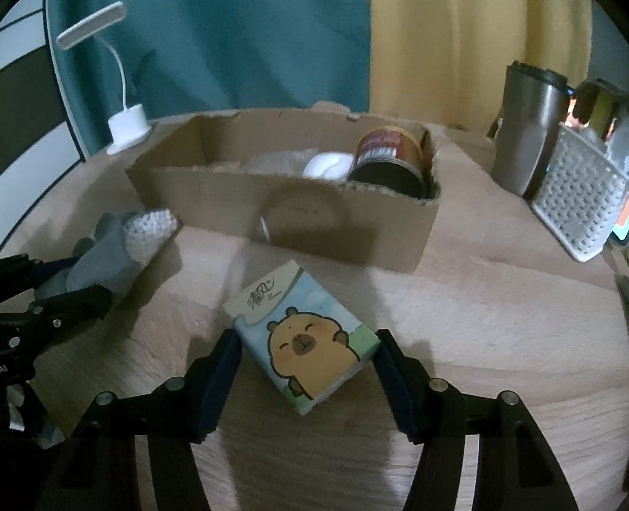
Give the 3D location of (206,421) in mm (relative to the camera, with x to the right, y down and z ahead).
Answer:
(-34, 52, 64)

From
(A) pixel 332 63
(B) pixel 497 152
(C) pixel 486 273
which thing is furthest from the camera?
(A) pixel 332 63

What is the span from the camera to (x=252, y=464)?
0.10m

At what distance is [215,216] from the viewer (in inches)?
7.75

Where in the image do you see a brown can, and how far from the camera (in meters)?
(388,161), 0.146 meters

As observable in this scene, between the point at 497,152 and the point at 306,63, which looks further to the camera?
the point at 306,63

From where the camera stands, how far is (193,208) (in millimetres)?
198

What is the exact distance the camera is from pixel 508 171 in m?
0.24

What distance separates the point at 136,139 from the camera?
41.1cm

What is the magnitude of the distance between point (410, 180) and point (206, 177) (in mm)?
134

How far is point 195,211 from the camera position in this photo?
0.20 meters

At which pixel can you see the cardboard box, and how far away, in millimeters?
[310, 224], 170 millimeters

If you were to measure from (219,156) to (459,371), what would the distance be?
12.78 inches

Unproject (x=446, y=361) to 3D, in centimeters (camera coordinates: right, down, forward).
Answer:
(8.0, 6.3, 13.3)

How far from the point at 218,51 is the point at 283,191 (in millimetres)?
473

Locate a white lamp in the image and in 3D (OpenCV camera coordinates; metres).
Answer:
[126, 123], at (-0.401, -0.290, 0.396)

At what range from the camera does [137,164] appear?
0.20 m

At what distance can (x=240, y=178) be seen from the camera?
153mm

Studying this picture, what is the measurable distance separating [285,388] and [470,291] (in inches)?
5.84

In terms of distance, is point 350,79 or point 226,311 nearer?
point 226,311

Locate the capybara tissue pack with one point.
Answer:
[305,338]

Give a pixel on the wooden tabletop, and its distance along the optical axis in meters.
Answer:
(500,309), 0.152 meters
